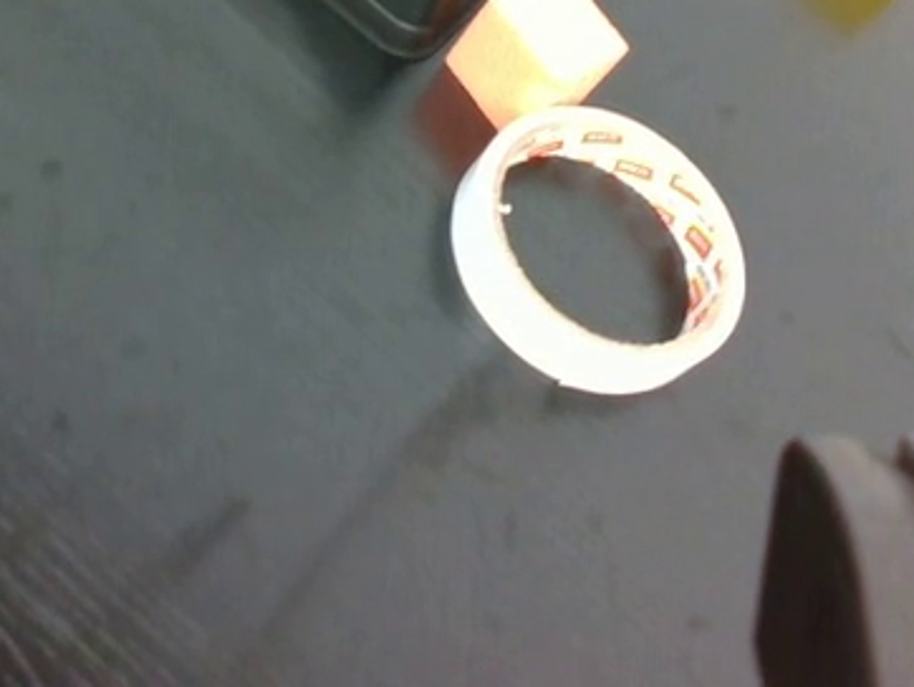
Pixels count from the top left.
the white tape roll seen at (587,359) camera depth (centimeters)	47.0
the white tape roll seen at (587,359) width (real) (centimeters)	9.3
